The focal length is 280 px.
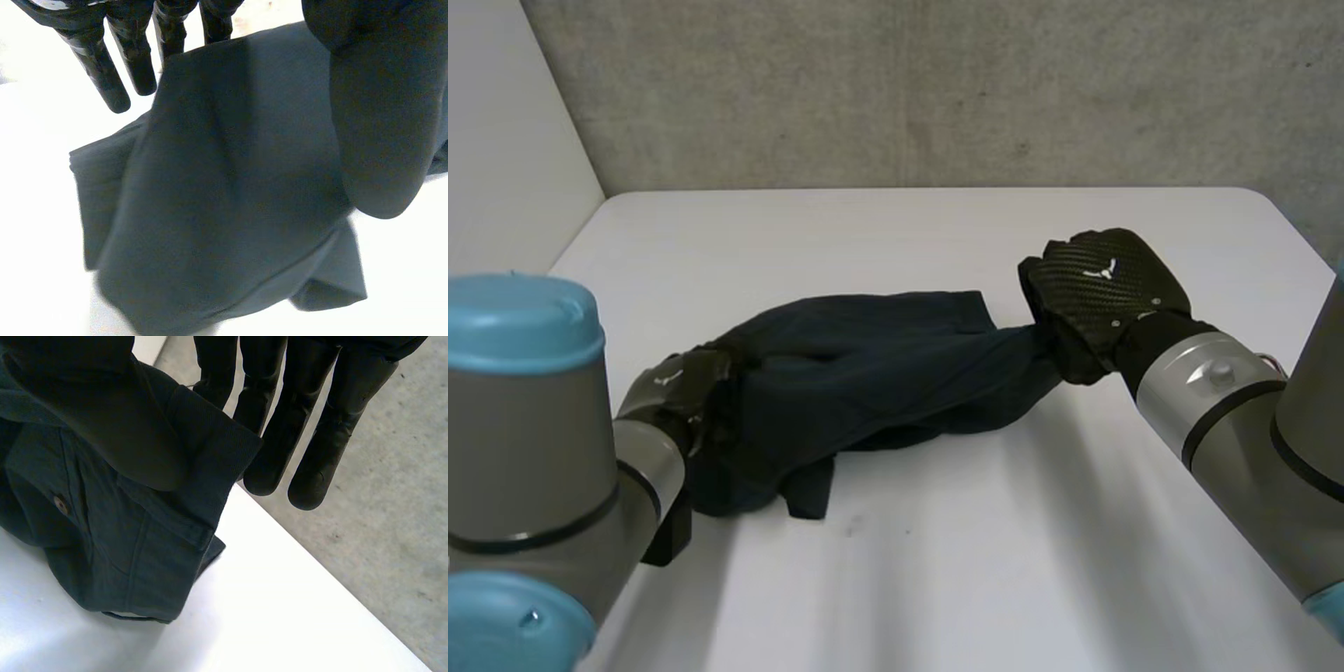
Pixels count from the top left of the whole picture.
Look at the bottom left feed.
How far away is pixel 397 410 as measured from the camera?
581mm

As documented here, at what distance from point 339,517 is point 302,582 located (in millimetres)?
200

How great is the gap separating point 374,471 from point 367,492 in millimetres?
47

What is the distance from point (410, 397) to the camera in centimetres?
56.8

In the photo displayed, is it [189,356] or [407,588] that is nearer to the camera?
[407,588]

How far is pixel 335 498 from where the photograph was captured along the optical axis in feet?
2.16

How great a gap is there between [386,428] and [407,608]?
395 mm

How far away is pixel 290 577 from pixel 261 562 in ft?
0.25

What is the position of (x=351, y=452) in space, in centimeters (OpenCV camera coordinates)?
(29.9, -11.3, 63.3)

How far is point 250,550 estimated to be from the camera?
525 millimetres

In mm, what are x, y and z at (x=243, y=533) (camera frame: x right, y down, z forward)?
(44, 65, 560)

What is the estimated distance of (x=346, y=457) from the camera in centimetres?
63.9

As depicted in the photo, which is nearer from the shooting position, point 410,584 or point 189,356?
point 410,584

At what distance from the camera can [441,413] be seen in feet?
1.78

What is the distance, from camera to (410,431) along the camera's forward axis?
0.57m

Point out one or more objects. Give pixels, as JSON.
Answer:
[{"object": "button", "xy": [61, 504]}]

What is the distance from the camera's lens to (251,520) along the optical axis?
0.63 metres
